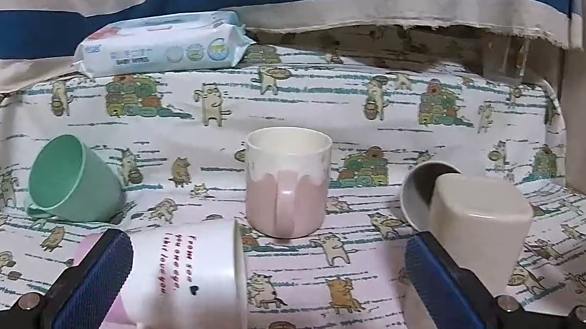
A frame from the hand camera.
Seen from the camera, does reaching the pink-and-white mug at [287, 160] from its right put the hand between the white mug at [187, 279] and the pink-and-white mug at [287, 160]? no
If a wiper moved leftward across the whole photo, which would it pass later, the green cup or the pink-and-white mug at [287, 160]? the green cup
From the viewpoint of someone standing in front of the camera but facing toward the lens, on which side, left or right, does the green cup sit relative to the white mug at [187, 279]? right
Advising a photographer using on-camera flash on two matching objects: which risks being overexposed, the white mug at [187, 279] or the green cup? the white mug
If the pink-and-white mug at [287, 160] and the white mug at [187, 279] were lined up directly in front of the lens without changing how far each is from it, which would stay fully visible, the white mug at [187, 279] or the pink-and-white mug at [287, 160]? the white mug
